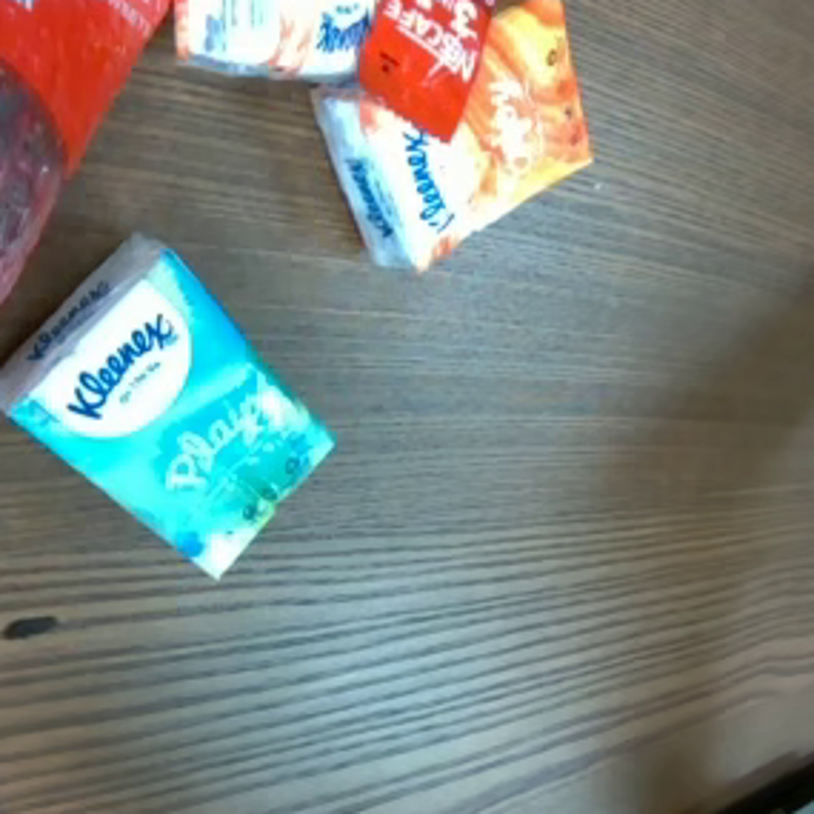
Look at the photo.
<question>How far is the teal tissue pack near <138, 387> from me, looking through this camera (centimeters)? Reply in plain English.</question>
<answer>The teal tissue pack near <138, 387> lies at roughly 20.9 cm from the camera.</answer>
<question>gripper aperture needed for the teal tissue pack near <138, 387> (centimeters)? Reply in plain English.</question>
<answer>For the teal tissue pack near <138, 387>, the width is 4.9 cm.</answer>
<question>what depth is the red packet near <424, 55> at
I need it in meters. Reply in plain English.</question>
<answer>From where the picture was taken, the red packet near <424, 55> is about 0.226 m away.</answer>
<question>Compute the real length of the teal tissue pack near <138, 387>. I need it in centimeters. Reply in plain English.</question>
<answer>From one end to the other, the teal tissue pack near <138, 387> is roughly 7.2 cm.</answer>
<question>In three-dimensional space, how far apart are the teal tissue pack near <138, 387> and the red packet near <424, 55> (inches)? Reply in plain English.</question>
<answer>A string stretched from the teal tissue pack near <138, 387> to the red packet near <424, 55> would measure 4.2 in.</answer>
